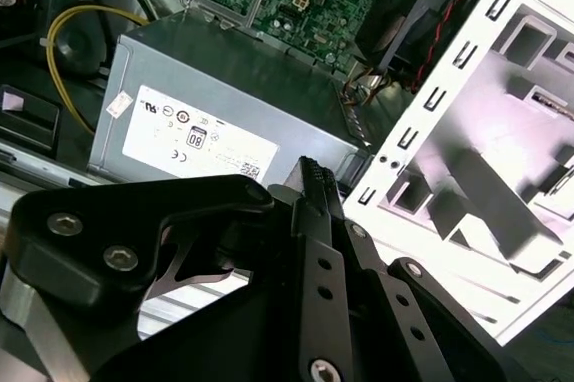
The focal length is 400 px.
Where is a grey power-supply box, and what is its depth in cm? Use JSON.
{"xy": [205, 101], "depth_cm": 20.5}
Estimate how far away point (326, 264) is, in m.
0.096
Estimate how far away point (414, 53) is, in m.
0.189
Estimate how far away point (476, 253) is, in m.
0.444
